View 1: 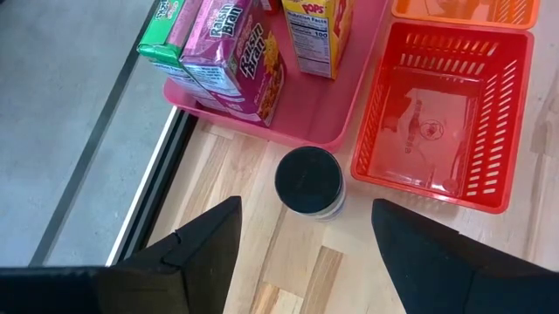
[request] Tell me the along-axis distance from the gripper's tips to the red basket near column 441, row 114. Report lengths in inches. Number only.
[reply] 7.2
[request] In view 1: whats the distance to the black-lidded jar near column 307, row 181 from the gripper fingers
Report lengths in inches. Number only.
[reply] 2.9
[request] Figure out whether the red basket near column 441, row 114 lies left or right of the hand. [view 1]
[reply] right
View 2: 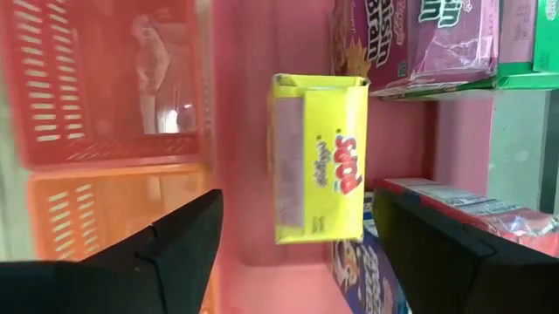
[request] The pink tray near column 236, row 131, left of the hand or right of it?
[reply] left
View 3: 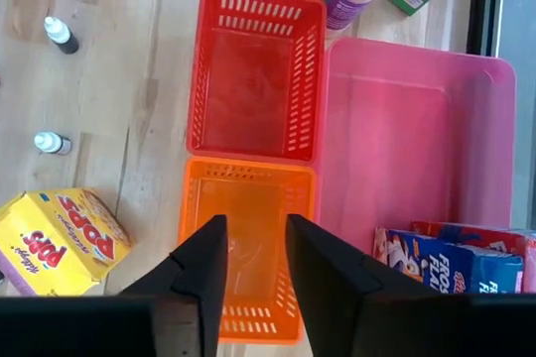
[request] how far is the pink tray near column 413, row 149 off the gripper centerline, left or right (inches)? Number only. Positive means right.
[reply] 7.4
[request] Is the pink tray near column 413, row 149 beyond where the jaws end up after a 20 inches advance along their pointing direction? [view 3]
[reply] no
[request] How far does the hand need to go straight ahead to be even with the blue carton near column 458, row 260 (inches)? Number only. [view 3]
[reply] 4.1
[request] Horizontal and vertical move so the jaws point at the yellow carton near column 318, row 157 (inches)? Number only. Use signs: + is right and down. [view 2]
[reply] (0.2, -0.6)
